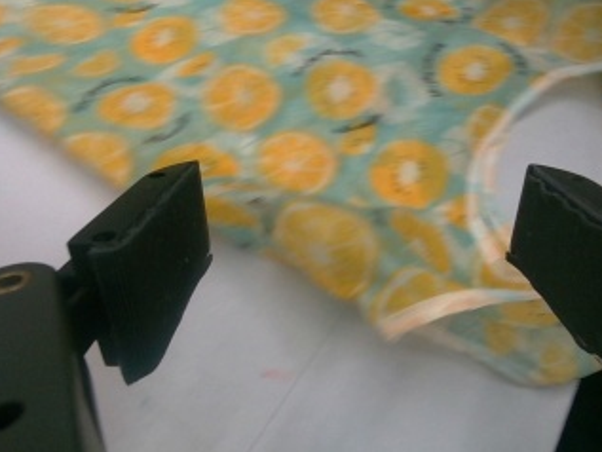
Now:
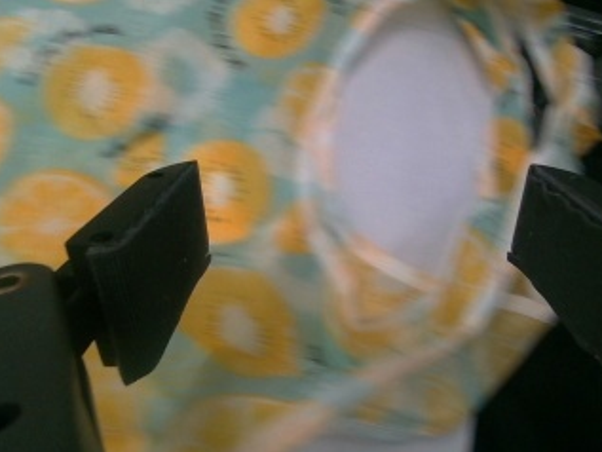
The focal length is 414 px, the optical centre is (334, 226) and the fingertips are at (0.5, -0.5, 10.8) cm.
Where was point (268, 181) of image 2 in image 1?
[447, 175]
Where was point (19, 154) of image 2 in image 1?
[282, 117]
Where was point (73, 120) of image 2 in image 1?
[319, 104]
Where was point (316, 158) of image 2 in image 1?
[483, 169]
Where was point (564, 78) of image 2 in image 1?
out of view
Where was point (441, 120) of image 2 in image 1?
[588, 167]
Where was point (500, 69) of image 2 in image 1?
out of view
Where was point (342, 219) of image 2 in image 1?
[497, 214]
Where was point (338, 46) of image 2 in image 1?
[517, 97]
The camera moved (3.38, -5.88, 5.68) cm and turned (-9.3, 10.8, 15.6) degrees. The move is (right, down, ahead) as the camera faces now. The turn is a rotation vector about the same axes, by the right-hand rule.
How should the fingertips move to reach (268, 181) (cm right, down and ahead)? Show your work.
Same point in image 1: (447, 175)
Lens distortion: small
Corrected for the turn = (447, 175) rotated by (9.3, -10.8, -15.6) degrees = (343, 89)
Parallax in y = 89 - 181 = -92 px
Pixels from centre = 89 - 226 = -137 px
Depth = (focal length * move down - pixels from centre * move ahead) / parallax = (414 * (-5.88) - (-137) * 5.68) / (-92) = (-2434.32 - (-778.16)) / (-92) = -1656.16 / (-92) = 18.0 cm
Right of the camera = (x - centre x) * depth / focal length = (268 - 334) * 18.0 / 414 = -2.9 cm
Down from the camera = (y - centre y) * depth / focal length = (181 - 226) * 18.0 / 414 = -2.0 cm
From the fingertips = (right, down, depth) - fingertips = (-2.9, -2.0, 18.0) - (0.5, -0.5, 10.8) = (-3.4, -1.5, 7.2) cm
If I closed now, would that point be between the fingertips? no
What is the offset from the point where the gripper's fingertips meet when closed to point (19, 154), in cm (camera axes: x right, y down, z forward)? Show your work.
Same point in image 1: (282, 117)
Lens distortion: small
Corrected for the turn = (282, 117) rotated by (9.3, -10.8, -15.6) degrees = (154, 66)
Parallax in x = 154 - 19 = 135 px
Pixels from centre = 154 - 334 = -180 px
Depth = (focal length * move right - pixels from centre * move ahead) / parallax = (414 * 3.38 - (-180) * 5.68) / 135 = (1399.32 - (-1022.4)) / 135 = 2421.72 / 135 = 17.9 cm
Right of the camera ~ -13.8 cm
Down from the camera ~ -3.1 cm
From the fingertips = (right, down, depth) - fingertips = (-13.8, -3.1, 17.9) - (0.5, -0.5, 10.8) = (-14.3, -2.6, 7.1) cm
If I closed now, would that point be between the fingertips? no
